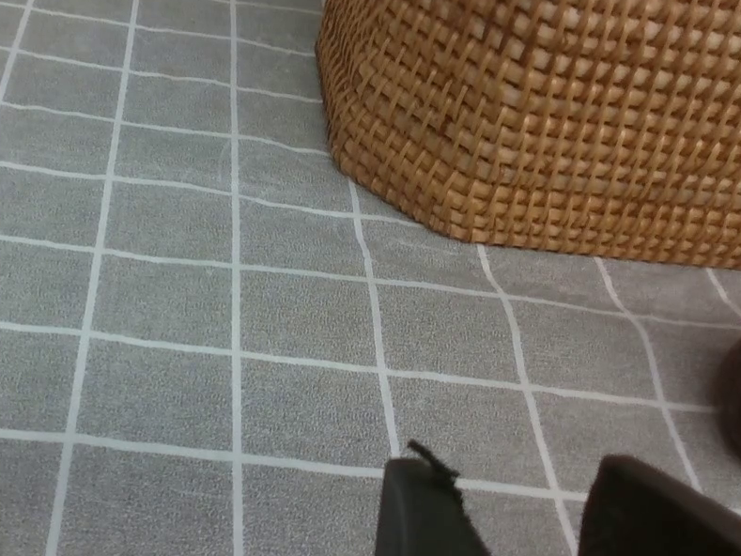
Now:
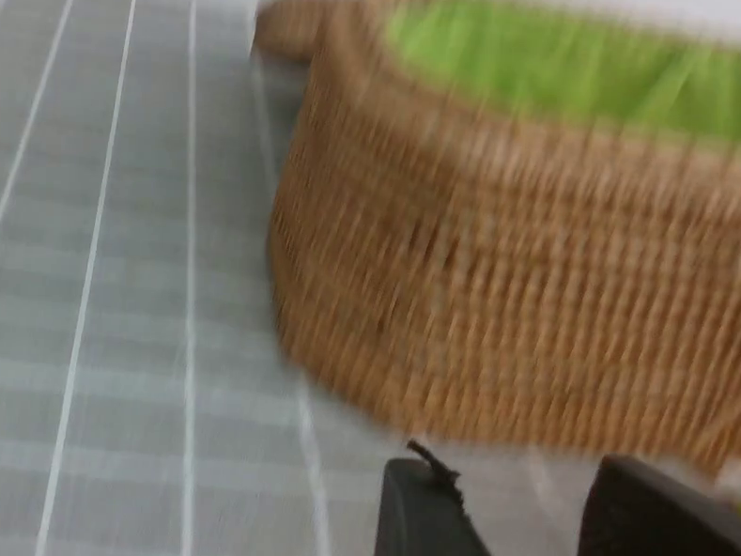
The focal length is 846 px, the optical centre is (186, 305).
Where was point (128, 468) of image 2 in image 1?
[172, 264]
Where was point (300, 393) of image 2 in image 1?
[352, 196]
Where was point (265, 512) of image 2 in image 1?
[316, 310]
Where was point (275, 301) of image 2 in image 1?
[326, 105]
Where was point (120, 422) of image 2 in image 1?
[163, 220]
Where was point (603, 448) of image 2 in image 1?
[678, 250]
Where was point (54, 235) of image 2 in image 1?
[88, 32]
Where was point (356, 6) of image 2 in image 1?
out of view
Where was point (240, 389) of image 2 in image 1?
[289, 191]
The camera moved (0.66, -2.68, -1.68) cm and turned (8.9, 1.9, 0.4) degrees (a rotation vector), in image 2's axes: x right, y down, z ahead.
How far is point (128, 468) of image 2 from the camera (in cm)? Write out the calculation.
In image 1: (172, 264)
Lens distortion: small
With the camera's turn undone = (172, 264) rotated by (-8.9, -1.9, -0.4) degrees = (144, 396)
Parallax in y = 396 - 468 = -72 px
Pixels from centre = 396 - 305 = 91 px
Depth = (focal length * move down - pixels from centre * move ahead) / parallax = (846 * (-2.68) - 91 * (-1.68)) / (-72) = (-2267.28 - (-152.88)) / (-72) = -2114.4 / (-72) = 29.4 cm
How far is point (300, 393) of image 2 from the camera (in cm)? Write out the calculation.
In image 1: (352, 196)
Lens distortion: small
With the camera's turn undone = (352, 196) rotated by (-8.9, -1.9, -0.4) degrees = (322, 327)
Parallax in y = 327 - 393 = -66 px
Pixels from centre = 327 - 305 = 22 px
Depth = (focal length * move down - pixels from centre * move ahead) / parallax = (846 * (-2.68) - 22 * (-1.68)) / (-66) = (-2267.28 - (-36.96)) / (-66) = -2230.32 / (-66) = 33.8 cm
